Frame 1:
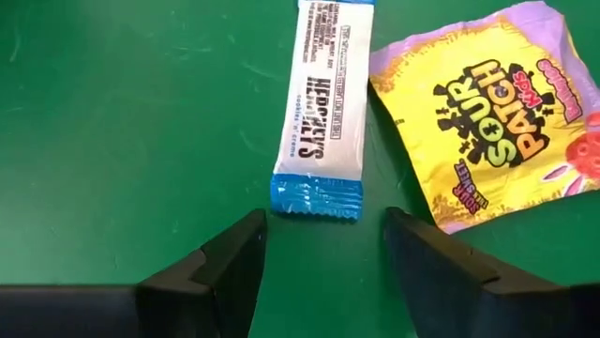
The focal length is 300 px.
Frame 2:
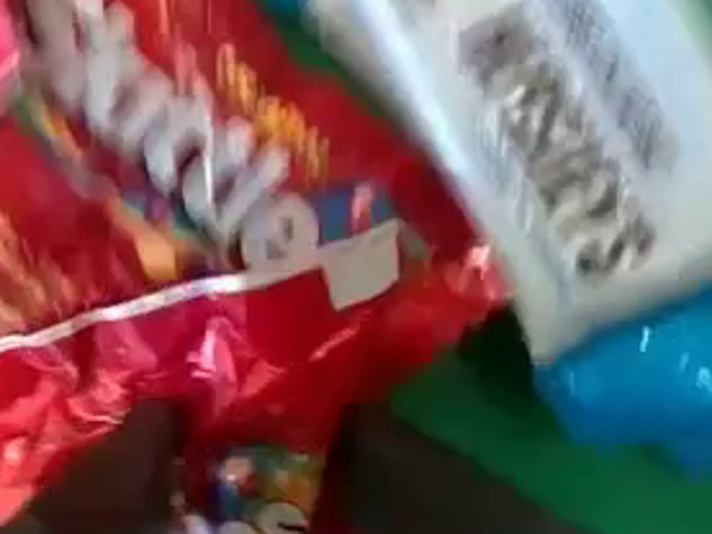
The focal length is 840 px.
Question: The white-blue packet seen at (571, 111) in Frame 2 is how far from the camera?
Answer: I'd say 9.9 centimetres.

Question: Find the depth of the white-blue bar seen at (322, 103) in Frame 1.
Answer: I'd estimate 10.9 centimetres.

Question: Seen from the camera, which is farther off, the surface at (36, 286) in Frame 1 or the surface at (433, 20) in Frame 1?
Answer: The surface at (433, 20) in Frame 1, it's more distant.

